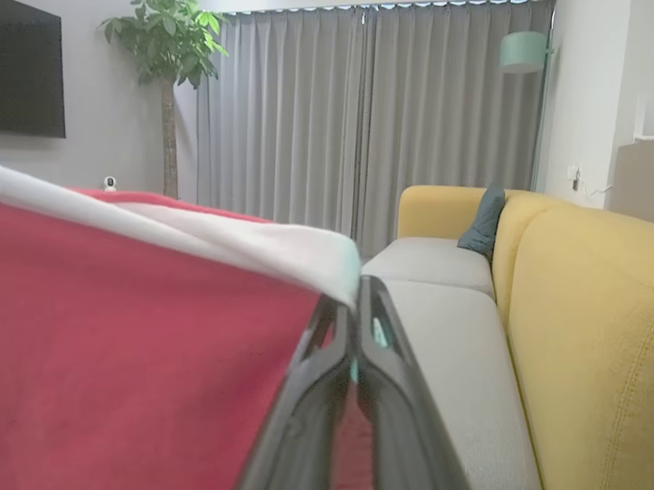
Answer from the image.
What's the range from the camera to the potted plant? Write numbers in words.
eleven feet
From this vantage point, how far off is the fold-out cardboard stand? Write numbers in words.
not found
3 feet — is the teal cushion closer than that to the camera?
no
